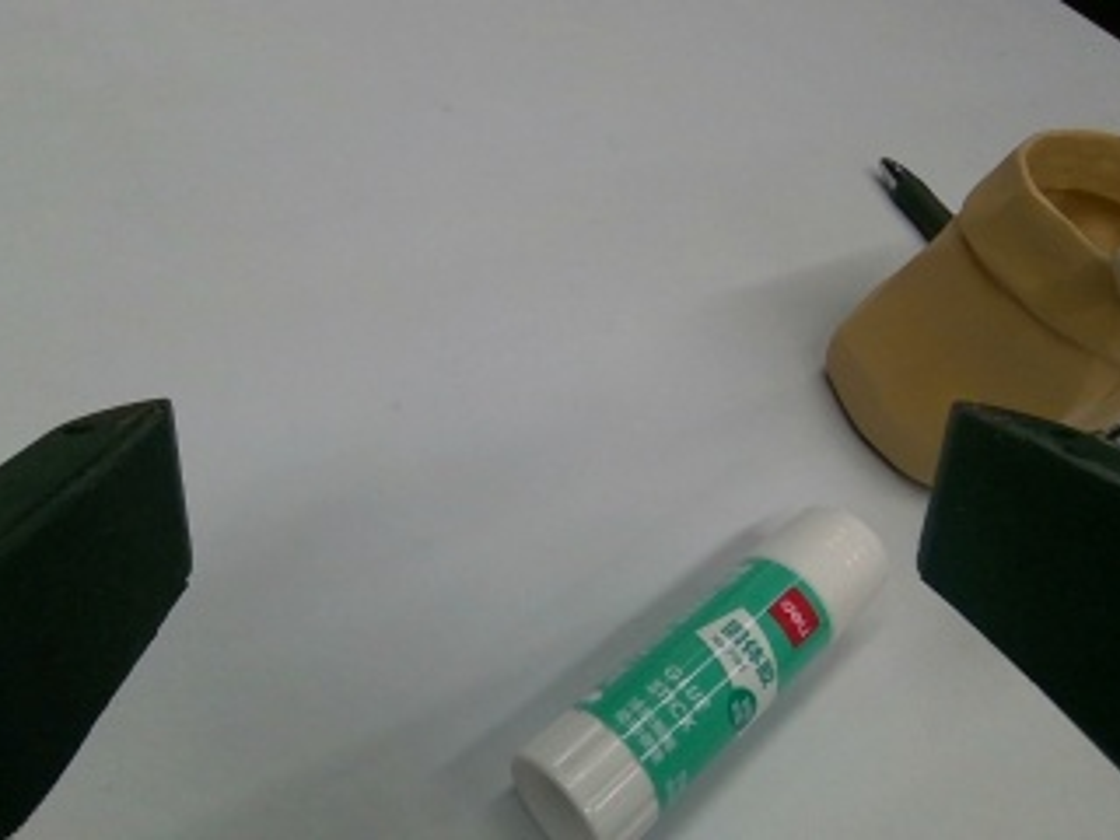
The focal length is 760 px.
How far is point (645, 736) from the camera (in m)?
0.138
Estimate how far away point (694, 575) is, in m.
0.188
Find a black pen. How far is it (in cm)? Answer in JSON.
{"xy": [915, 197], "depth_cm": 30.1}
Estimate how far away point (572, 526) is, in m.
0.190
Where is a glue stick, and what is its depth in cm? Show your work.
Pixel: (614, 761)
Edge pixels: (666, 633), (746, 726)
Apparent size = √((746 − 666)² + (726 − 633)²) = 123 px
Physical size ≈ 2.3 cm
Distance = focal length × physical size ÷ apparent size = 760 × 2.3 ÷ 123 = 14.2 cm
